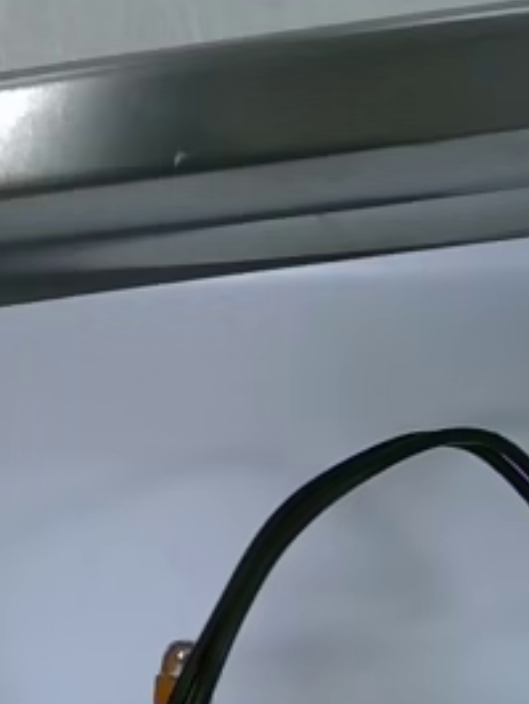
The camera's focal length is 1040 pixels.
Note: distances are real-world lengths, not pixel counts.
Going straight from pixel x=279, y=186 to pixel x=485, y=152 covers 21mm.
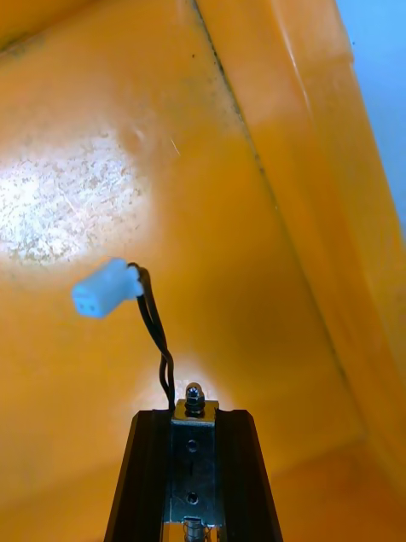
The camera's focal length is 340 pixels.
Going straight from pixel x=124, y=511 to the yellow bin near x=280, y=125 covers 123mm.
